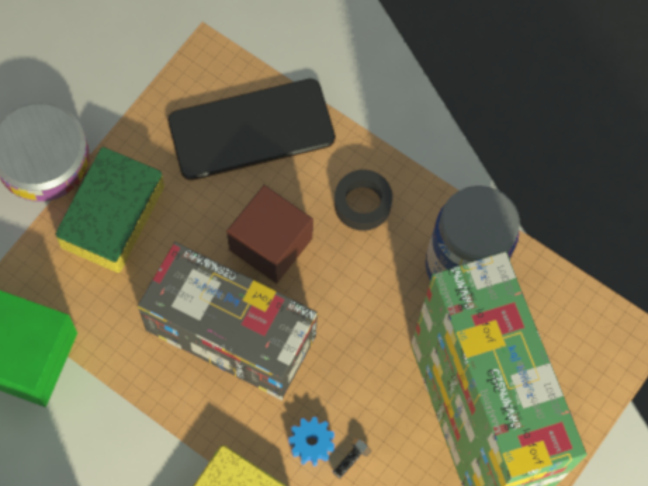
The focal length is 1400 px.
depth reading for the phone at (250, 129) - 1.26 m
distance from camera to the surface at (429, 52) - 2.22 m
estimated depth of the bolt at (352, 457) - 1.15 m
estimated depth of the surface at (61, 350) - 1.16 m
